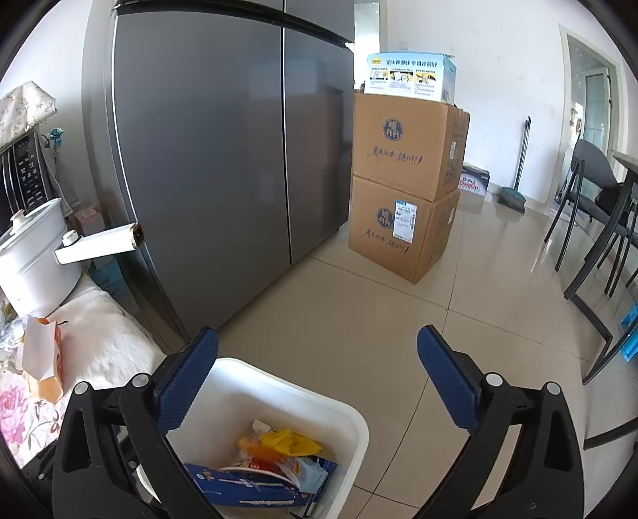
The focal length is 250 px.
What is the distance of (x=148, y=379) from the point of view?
2.43 inches

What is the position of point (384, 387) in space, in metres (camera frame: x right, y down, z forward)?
(0.155, 0.299, 0.514)

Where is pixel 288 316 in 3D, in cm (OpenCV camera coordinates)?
(-8.8, 16.1, 69.4)

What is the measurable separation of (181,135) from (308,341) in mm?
560

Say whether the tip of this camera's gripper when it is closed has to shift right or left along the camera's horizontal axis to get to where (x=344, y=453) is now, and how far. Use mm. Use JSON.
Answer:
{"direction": "right", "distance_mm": 38}

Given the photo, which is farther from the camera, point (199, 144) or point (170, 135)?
point (199, 144)

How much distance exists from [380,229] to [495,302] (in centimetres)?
52.0

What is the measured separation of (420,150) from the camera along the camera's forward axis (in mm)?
622

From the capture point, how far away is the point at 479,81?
135.3cm

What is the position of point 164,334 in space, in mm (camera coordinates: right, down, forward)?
(-456, 217, 601)

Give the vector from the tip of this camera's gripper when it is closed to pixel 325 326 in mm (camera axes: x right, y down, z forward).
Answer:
(16, 146, 542)

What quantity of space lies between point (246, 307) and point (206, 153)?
46.3 cm

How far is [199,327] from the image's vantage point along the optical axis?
0.531 metres

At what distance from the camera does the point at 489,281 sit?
2.703ft

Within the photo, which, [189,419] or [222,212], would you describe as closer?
[189,419]

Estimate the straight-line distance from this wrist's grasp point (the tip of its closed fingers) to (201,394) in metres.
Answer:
0.248

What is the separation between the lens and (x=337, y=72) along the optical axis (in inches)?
25.90

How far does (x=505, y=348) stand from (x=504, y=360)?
1.93 inches

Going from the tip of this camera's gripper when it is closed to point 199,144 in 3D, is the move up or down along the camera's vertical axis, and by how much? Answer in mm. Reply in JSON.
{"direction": "up", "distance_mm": 255}

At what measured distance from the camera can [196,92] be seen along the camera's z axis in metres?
0.329

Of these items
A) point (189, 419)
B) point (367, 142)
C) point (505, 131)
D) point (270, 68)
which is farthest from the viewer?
point (505, 131)

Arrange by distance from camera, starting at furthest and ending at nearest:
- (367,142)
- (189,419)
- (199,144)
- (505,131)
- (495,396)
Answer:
(505,131), (367,142), (199,144), (189,419), (495,396)

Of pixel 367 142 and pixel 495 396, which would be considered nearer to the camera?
pixel 495 396

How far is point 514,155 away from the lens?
1.495 m

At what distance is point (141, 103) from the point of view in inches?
9.95

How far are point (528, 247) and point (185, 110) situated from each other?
1.651m

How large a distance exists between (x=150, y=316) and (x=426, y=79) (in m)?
1.100
